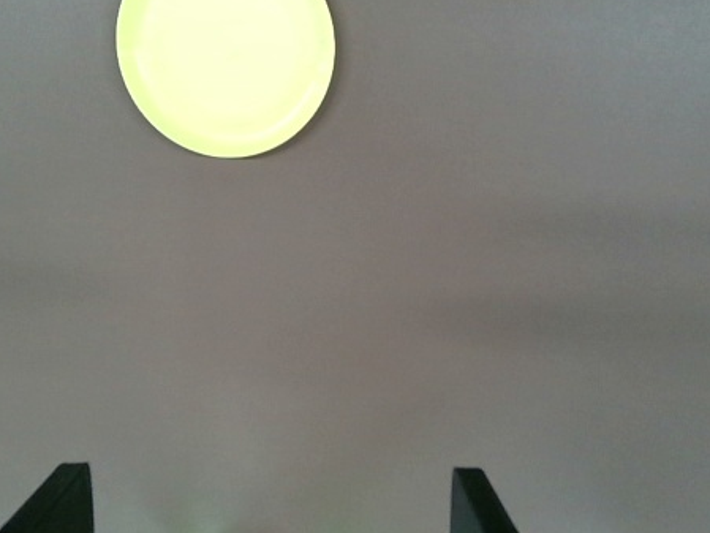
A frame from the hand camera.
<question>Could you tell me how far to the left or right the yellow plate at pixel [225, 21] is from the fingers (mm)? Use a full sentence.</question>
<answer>The horizontal offset in the image from the tool tip to the yellow plate is 65 mm to the left.</answer>
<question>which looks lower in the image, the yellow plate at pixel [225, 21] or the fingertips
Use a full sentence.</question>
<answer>The fingertips are lower in the image.</answer>
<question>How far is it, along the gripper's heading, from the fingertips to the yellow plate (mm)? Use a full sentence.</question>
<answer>Looking down the gripper's axis, the fingertips are behind the yellow plate by 384 mm.</answer>
